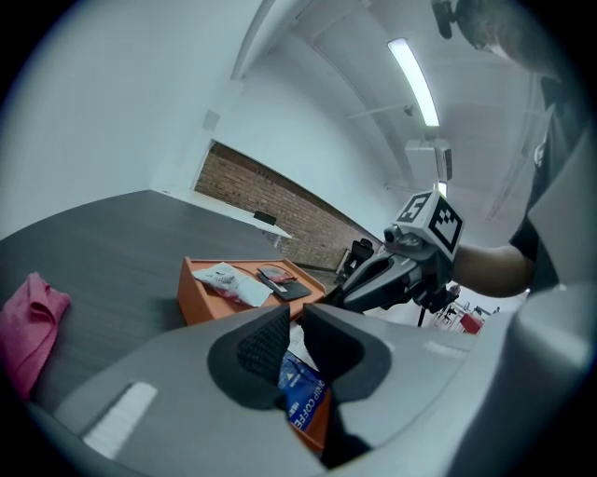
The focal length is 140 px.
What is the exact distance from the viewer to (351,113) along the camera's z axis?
177.3cm

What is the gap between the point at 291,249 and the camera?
2.42 m

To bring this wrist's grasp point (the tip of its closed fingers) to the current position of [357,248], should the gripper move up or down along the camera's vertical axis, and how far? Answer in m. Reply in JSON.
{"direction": "down", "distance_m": 0.145}

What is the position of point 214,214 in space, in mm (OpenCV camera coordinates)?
(-486, -137, 775)

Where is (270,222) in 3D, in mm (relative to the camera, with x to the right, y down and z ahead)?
(-249, -159, 1441)

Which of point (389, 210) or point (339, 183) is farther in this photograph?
point (389, 210)

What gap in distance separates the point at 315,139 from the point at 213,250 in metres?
2.08

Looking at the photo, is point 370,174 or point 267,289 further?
point 370,174

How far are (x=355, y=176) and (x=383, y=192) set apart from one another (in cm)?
125.4

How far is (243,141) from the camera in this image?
137.9 cm

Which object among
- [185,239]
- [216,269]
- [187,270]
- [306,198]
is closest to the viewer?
[187,270]

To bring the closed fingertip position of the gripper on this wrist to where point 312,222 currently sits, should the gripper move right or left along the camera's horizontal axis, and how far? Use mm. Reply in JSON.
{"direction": "right", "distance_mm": 305}

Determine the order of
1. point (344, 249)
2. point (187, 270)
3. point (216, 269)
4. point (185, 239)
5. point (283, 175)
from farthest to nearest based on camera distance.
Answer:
point (344, 249)
point (283, 175)
point (185, 239)
point (216, 269)
point (187, 270)

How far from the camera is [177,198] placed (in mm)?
705

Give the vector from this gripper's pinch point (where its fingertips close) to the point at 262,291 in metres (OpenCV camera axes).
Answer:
(-0.050, 0.016, 0.063)

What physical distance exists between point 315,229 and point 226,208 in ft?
5.50

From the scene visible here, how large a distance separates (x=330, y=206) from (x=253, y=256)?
2.28 metres

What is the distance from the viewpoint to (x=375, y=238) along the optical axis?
12.201 ft

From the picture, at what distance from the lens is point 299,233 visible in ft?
7.85

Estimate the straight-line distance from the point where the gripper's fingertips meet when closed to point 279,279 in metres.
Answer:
0.15

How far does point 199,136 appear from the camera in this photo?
42.27 inches

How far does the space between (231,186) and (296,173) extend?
86.9 centimetres

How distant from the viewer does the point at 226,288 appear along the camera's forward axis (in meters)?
0.14

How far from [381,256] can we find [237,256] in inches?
15.39

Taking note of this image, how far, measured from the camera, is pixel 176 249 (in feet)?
0.95

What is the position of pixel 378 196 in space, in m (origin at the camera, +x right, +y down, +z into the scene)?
(1.972, -0.983, 2.991)

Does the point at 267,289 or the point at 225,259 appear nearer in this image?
the point at 267,289
